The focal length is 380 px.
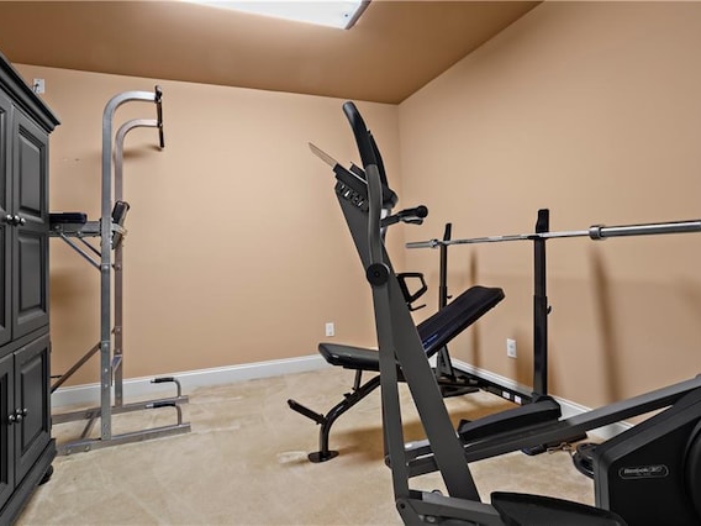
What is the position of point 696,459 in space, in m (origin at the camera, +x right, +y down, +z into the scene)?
(0.96, 0.55, 1.08)

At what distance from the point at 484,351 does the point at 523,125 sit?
1.57m

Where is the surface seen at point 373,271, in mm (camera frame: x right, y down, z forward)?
(62, 22, 1046)

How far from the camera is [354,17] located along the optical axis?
2.23 meters

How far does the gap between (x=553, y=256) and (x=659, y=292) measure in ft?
1.85

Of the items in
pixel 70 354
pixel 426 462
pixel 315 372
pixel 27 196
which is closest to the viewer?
pixel 426 462

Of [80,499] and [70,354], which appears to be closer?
[80,499]

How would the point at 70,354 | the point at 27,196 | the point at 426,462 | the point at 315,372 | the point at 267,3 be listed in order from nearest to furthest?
the point at 426,462, the point at 27,196, the point at 267,3, the point at 70,354, the point at 315,372

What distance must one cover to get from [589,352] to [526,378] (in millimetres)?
510

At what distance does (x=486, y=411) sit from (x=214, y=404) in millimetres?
1780

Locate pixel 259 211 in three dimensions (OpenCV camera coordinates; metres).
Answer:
(-0.77, -0.44, 3.20)

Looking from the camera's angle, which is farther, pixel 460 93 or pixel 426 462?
pixel 460 93

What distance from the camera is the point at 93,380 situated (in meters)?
2.70

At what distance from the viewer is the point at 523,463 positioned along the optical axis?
178 centimetres

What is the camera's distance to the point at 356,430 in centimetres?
216

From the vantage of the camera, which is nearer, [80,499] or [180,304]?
[80,499]

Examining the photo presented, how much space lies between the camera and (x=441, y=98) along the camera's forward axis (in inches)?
123

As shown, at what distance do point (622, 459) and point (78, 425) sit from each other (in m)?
2.71

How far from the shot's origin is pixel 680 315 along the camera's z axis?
5.58 feet

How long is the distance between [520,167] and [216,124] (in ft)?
7.63

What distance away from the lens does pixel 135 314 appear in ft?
9.28

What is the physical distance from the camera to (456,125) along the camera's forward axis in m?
2.99

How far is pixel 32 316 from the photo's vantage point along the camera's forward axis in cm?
155
